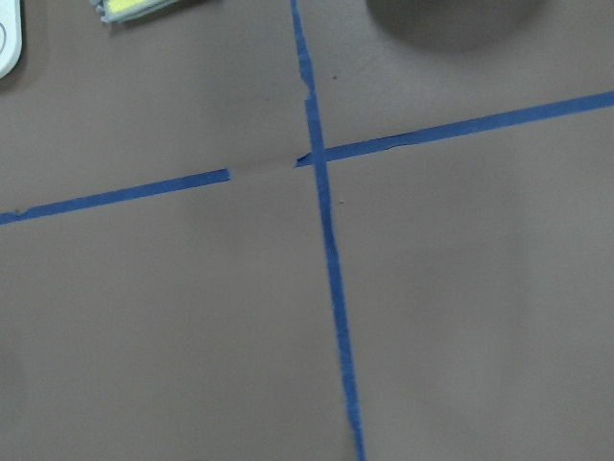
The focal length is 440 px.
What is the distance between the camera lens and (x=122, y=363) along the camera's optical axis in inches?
14.20

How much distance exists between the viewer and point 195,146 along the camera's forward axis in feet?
1.169

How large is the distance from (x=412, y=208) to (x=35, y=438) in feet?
1.194

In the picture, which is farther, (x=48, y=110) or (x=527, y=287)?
(x=48, y=110)

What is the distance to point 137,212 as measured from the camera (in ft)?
1.192

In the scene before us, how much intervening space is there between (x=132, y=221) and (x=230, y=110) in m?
0.121

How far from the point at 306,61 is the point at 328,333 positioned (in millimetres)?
208

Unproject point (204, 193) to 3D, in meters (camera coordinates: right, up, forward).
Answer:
(-0.082, 0.028, 0.353)

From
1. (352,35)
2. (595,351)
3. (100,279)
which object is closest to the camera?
(595,351)

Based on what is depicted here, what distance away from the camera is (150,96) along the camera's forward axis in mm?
366

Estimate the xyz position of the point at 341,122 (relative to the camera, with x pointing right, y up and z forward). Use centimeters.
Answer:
(2.5, 8.1, 33.5)

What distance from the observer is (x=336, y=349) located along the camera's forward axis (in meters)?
0.329

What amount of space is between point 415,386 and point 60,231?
0.313 meters

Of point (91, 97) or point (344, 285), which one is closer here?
point (344, 285)

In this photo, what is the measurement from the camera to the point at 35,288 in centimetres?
37.8

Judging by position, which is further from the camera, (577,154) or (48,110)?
(48,110)

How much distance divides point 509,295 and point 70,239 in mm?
349

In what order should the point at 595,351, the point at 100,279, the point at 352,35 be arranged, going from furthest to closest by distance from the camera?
the point at 100,279, the point at 352,35, the point at 595,351

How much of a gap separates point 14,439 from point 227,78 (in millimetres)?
354

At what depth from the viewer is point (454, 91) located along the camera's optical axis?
321 millimetres

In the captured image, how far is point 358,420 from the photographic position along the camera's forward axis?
32.4 cm

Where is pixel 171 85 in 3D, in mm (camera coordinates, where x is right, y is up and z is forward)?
(-112, 117, 362)

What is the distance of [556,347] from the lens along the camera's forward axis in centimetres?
30.1
